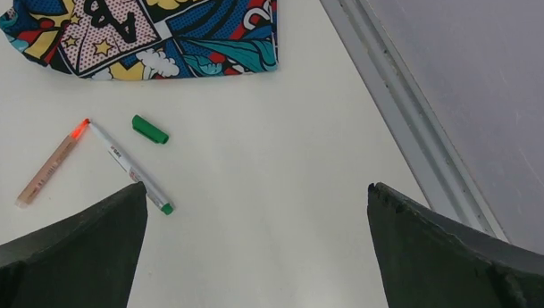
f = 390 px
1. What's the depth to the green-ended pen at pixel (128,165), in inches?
Maybe 15 inches.
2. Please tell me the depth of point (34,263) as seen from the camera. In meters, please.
About 0.07 meters from the camera.
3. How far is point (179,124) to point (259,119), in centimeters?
Just about 8 centimeters.
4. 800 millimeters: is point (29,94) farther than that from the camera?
no
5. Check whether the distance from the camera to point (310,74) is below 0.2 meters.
no
